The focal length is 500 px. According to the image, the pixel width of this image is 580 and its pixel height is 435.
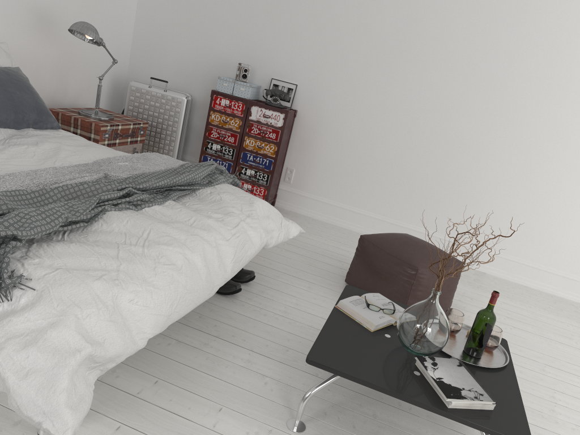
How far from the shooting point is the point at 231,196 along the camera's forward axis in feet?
9.37

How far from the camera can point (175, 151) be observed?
15.8 feet

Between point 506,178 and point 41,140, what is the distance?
11.6 ft

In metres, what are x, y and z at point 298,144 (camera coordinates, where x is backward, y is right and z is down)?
(-4.70, 0.08, -0.68)

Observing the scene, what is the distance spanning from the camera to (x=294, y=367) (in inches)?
92.2

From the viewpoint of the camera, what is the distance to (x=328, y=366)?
1835 mm

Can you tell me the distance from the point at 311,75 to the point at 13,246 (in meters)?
3.40

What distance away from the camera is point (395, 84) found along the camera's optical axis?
434 cm

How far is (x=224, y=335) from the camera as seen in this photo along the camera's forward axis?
2.46m

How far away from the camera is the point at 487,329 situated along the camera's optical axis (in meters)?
2.13

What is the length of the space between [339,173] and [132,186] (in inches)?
102

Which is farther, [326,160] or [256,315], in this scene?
[326,160]

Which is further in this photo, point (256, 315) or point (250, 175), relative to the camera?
point (250, 175)

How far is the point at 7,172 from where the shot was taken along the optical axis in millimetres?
2443

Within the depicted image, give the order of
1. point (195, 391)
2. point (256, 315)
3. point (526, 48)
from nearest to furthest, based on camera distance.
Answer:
point (195, 391) → point (256, 315) → point (526, 48)

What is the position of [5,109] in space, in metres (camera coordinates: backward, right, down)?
(-2.94, -1.66, -0.63)

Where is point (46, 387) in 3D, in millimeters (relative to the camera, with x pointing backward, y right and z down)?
(-1293, -626, 437)

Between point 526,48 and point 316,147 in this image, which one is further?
point 316,147

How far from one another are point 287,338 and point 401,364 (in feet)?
2.46

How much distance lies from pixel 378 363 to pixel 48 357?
3.82 feet

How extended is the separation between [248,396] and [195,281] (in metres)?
0.52

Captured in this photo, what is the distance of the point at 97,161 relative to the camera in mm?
2711

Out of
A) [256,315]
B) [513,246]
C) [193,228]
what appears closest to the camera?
[193,228]
